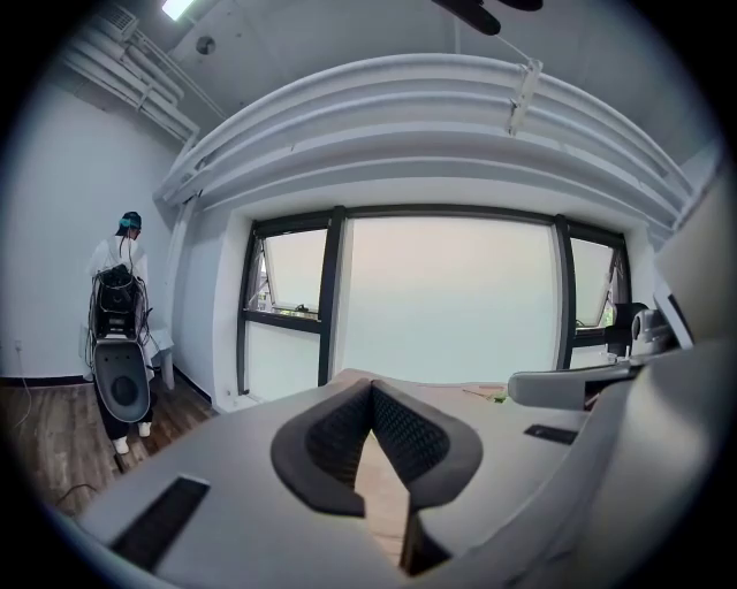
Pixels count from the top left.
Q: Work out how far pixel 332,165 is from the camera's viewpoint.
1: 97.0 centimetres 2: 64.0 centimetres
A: 1
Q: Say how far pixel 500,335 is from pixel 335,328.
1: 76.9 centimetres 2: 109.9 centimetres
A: 2
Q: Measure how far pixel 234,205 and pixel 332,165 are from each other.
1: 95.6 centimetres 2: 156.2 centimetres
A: 1
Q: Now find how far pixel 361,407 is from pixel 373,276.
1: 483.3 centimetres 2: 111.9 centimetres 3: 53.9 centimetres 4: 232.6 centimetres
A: 2
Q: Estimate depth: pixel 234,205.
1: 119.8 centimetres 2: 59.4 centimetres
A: 1
